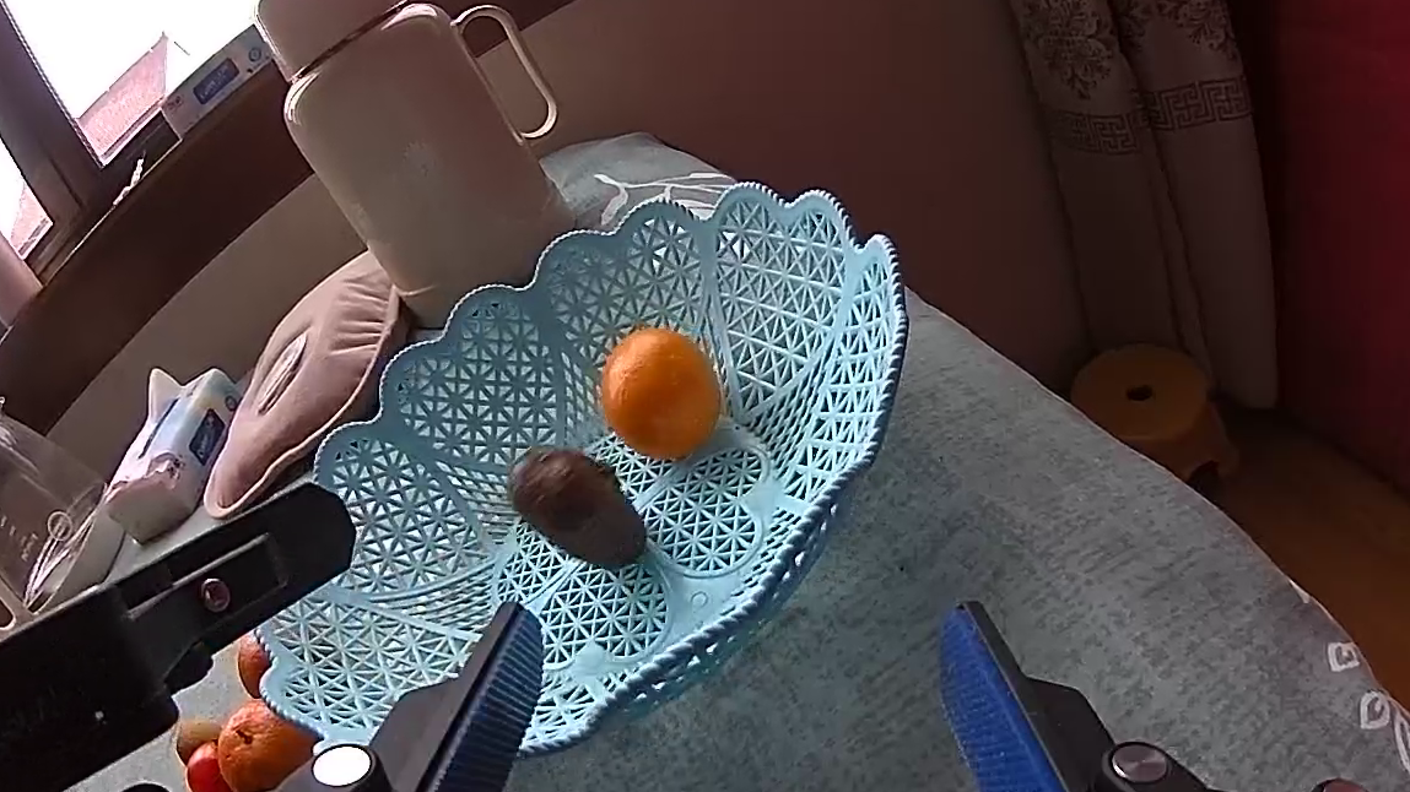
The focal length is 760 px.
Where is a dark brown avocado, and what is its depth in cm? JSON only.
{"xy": [576, 520], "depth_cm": 20.0}
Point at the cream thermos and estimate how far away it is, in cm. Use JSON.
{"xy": [410, 148], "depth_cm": 38.3}
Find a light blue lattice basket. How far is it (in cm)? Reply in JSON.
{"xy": [449, 421], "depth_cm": 28.3}
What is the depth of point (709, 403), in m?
0.237
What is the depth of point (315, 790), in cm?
6.7
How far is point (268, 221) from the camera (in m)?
0.601
